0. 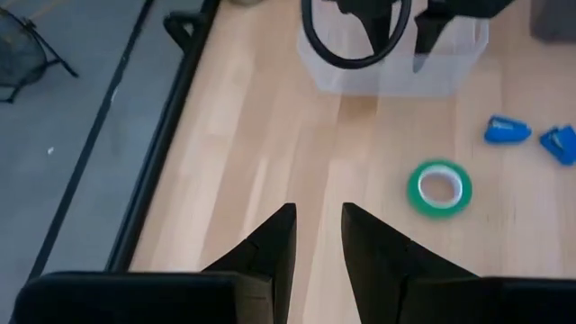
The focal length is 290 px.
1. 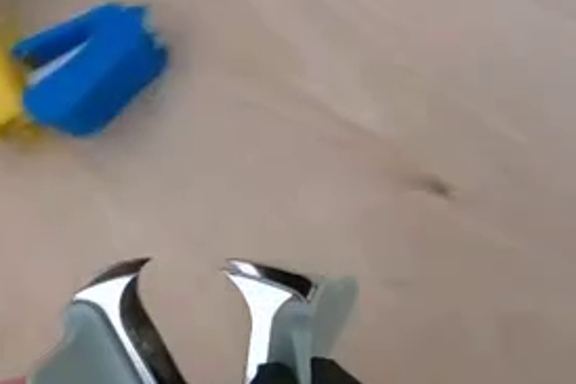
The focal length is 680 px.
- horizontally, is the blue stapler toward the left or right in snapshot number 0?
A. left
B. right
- B.
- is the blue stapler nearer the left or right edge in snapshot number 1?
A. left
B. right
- A.
